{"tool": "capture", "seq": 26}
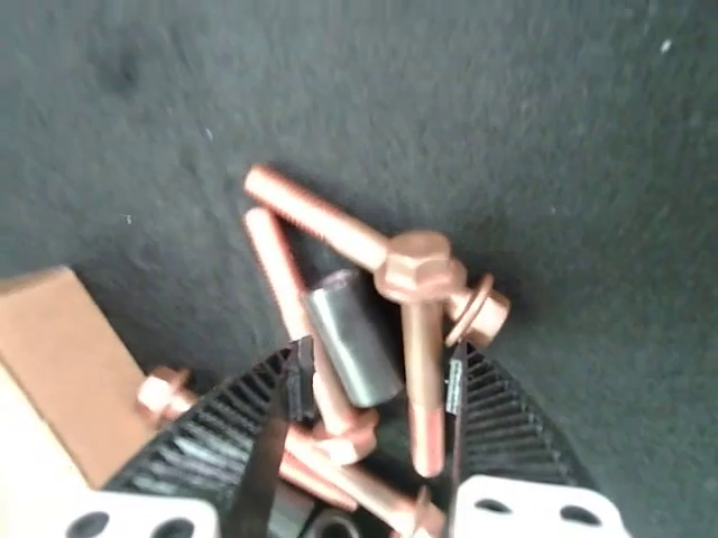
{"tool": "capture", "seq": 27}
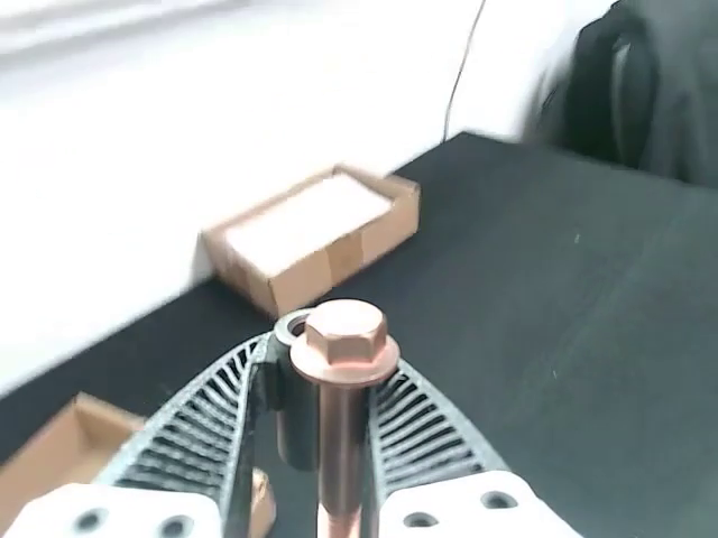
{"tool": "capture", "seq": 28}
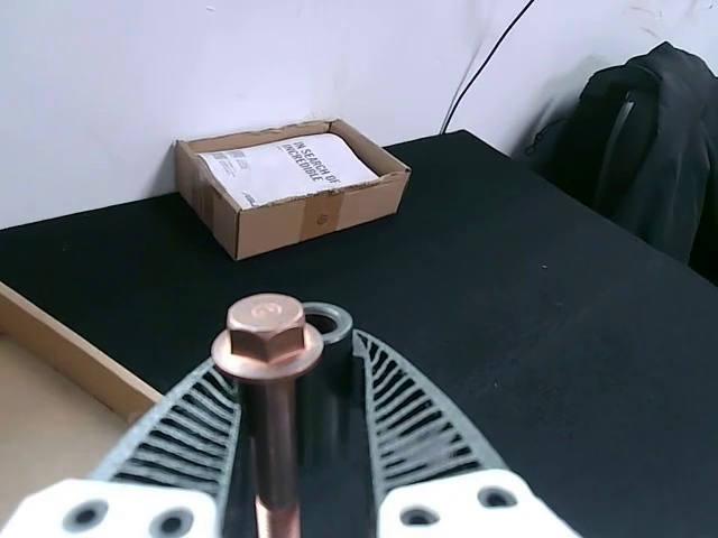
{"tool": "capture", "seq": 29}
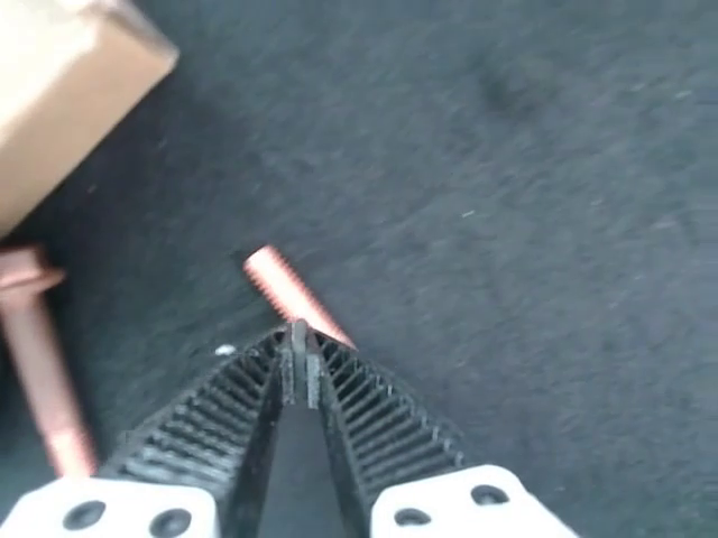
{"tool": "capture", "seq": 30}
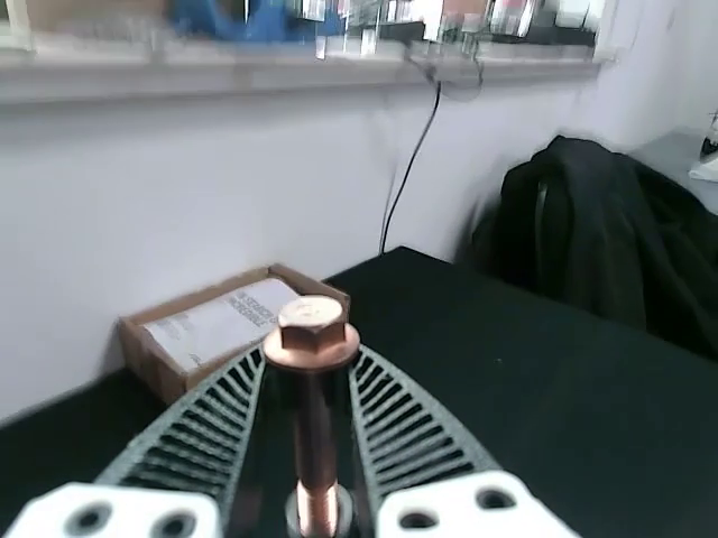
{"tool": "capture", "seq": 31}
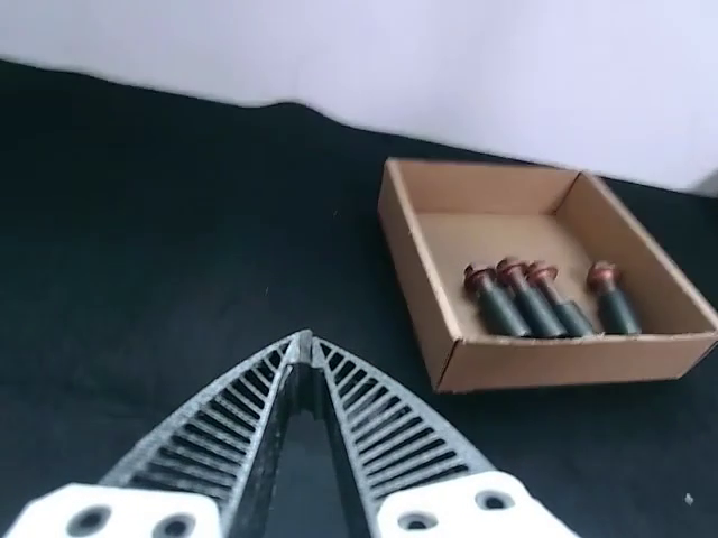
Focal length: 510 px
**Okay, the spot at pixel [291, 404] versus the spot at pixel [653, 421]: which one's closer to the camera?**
the spot at pixel [291, 404]

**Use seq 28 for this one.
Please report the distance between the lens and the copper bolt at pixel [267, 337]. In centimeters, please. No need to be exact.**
10 cm

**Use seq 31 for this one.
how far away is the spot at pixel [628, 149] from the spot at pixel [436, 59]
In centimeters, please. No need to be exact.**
21 cm

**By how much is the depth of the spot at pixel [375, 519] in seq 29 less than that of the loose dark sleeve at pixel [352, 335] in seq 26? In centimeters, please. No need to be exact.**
8 cm

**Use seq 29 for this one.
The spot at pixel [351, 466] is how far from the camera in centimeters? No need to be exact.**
8 cm

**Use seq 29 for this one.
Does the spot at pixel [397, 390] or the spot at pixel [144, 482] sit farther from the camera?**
the spot at pixel [397, 390]

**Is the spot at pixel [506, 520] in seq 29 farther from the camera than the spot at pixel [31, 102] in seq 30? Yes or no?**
no

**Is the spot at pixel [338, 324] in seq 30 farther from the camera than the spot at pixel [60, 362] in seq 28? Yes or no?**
no

